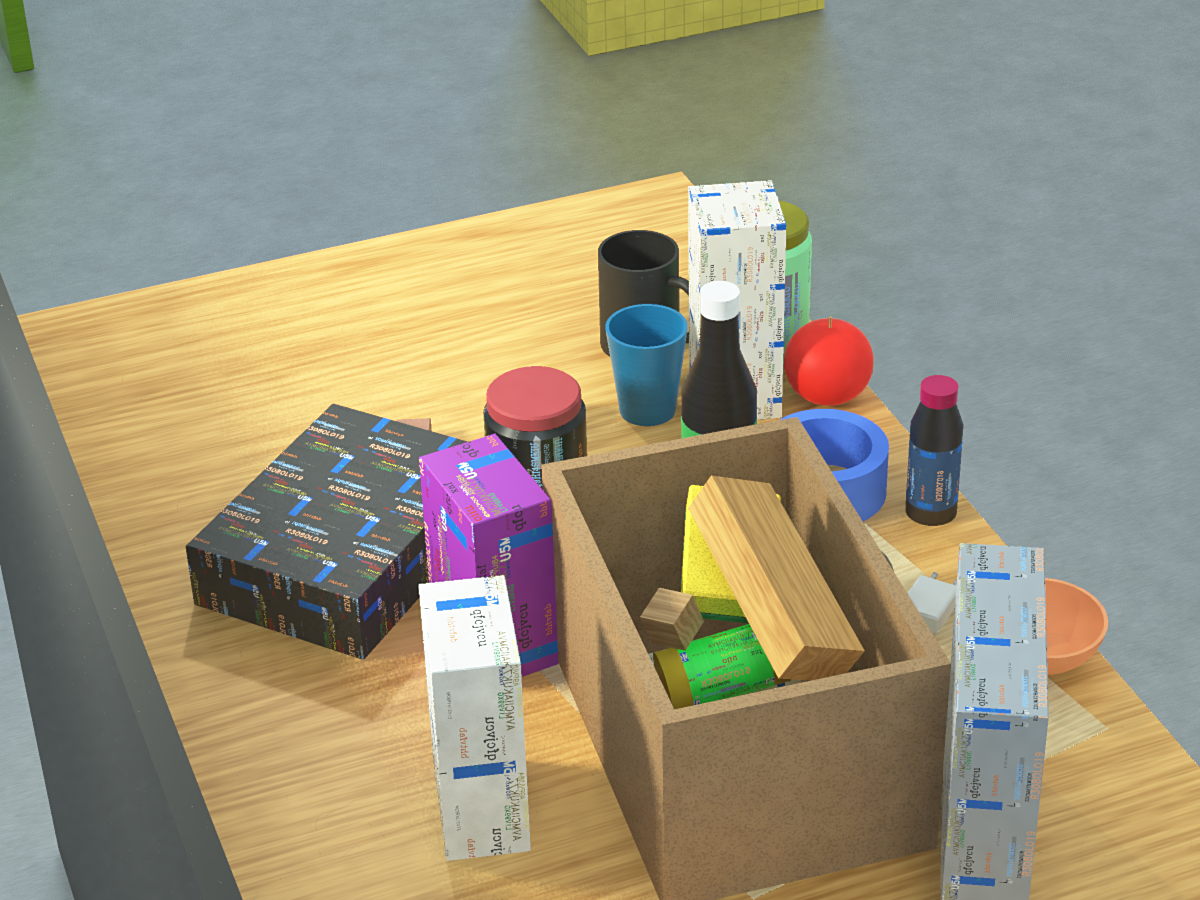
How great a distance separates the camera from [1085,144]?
3979 millimetres

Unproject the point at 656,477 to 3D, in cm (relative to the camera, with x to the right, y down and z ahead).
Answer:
(4.2, 2.1, 188.1)

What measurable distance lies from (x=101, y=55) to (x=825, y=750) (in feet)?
9.672

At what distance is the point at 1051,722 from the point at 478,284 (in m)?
0.775

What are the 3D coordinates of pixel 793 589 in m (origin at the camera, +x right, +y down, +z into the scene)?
(0.133, 0.096, 1.727)

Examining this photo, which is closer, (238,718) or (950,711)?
(950,711)

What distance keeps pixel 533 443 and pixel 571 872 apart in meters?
0.422

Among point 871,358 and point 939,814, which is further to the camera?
point 871,358

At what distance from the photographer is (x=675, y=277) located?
2.230 m

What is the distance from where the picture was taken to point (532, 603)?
1.889 metres

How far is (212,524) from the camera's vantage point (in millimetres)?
1991

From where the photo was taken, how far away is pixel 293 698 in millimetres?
1912

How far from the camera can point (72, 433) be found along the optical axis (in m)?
2.204

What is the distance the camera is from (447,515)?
186.8cm

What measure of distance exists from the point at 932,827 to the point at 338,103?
2621 mm

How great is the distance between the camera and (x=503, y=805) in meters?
1.744

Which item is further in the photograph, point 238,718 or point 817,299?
point 817,299

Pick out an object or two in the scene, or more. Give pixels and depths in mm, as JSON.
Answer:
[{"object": "box", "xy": [476, 717], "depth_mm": 1694}, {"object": "block", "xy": [775, 579], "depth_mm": 1725}]
